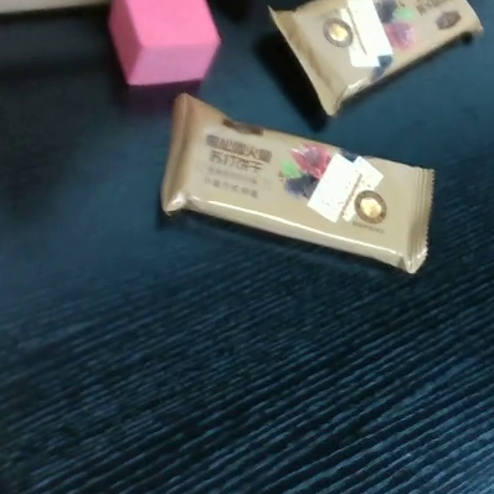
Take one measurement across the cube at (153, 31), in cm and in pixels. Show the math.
Physical span: about 5.4 cm
Opposite edges: (111, 34), (216, 28)
Span in pixels = sqrt((216 - 111)^2 + (34 - 28)^2) = 105 px
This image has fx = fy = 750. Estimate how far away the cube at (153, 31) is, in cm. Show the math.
Depth = focal length * physical span / span in pixels = 750 * 5.4 / 105 = 38.6 cm
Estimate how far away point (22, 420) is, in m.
0.309
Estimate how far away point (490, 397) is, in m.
0.395
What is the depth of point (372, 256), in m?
0.386
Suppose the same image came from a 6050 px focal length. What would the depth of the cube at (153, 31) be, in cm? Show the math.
Depth = focal length * physical span / span in pixels = 6050 * 5.4 / 105 = 311.1 cm
